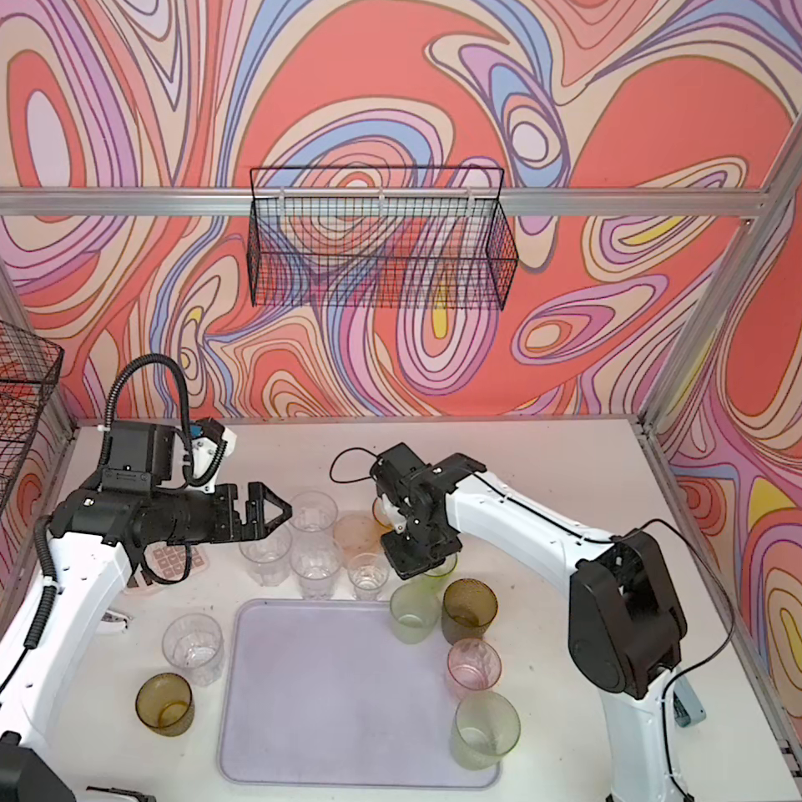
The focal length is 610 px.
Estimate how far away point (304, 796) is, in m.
0.80
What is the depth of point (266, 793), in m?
0.82
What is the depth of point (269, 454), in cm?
127.0
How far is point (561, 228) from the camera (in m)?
0.98
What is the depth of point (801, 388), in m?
0.87
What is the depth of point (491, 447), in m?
1.19
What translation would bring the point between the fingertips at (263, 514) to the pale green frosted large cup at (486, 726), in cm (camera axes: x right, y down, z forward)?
29.9, 29.3, 5.2
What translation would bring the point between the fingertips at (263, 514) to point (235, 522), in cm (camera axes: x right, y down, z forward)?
-2.0, 0.3, -9.9
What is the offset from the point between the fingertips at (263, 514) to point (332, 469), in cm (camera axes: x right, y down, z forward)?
8.9, -5.9, 3.4
